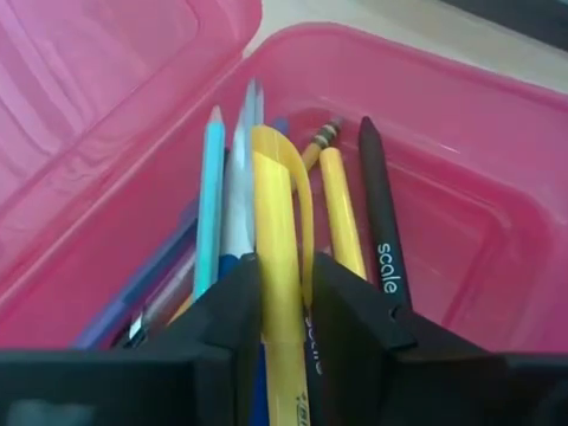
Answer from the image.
From where the picture was taken, the black pen at pixel (382,237) is about 5.5 inches away.
The distance from the smooth yellow pen at pixel (281,225) to the point at (348,57) is 4.0 inches.
The point at (355,73) has a depth from the camera of 6.6 inches.
From where the picture was taken, the smooth yellow pen at pixel (281,225) is about 4.0 inches away.
